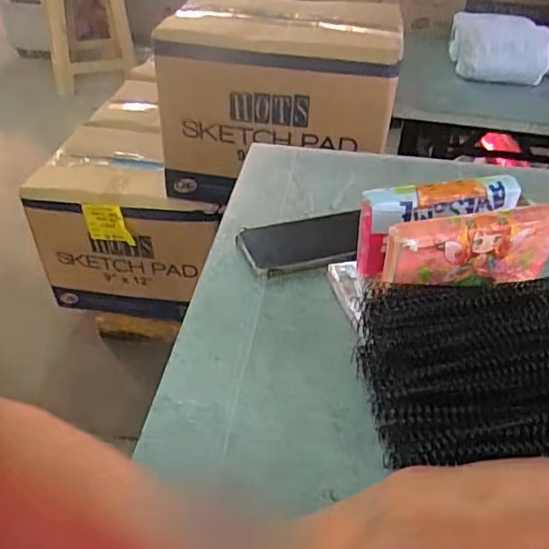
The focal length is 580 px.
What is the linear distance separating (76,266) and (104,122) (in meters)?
0.515

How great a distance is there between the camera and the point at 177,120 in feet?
4.121

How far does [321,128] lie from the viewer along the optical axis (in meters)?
1.206

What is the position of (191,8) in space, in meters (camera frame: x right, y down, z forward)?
(-0.185, -0.591, 1.295)

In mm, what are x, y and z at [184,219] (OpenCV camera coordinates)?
(-212, -130, 1373)

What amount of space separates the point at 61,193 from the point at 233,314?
3.251ft

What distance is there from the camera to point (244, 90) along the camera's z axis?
1161 mm

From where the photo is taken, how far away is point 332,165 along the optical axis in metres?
0.771

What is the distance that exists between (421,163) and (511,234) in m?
0.323

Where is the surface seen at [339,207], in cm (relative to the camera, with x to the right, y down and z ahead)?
(7.7, -7.9, 68.9)

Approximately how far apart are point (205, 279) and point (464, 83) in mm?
1136

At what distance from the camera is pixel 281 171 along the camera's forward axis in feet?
2.515

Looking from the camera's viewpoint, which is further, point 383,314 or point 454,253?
point 454,253

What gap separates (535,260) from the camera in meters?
0.526

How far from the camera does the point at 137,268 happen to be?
1483mm

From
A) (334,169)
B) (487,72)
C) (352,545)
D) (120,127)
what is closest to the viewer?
(352,545)

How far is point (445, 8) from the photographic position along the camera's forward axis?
5.708 feet

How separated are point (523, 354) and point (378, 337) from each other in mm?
117

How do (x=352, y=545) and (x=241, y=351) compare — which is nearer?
(x=352, y=545)

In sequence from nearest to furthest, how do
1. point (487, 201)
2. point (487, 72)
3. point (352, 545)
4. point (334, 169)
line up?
point (352, 545), point (487, 201), point (334, 169), point (487, 72)

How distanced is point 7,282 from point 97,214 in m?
0.698

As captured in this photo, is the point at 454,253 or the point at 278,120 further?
the point at 278,120

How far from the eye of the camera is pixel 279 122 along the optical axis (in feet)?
3.943
